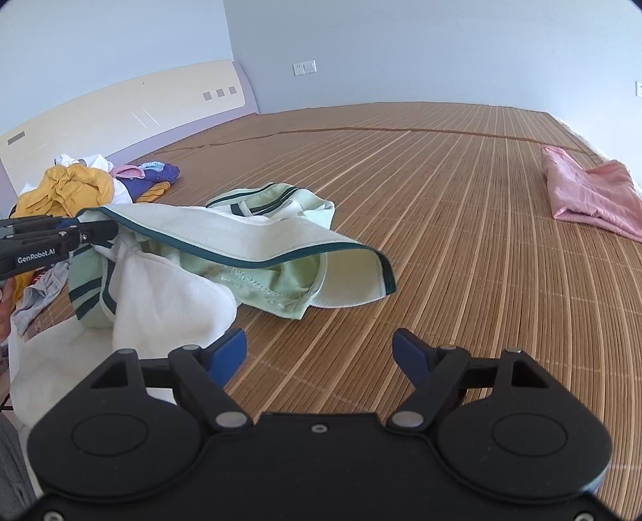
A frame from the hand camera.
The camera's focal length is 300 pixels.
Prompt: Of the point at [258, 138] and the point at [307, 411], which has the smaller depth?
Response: The point at [307, 411].

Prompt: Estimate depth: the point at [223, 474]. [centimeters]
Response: Estimated at 4.0 cm.

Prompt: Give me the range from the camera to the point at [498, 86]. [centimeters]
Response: I'd say 113.5 cm.

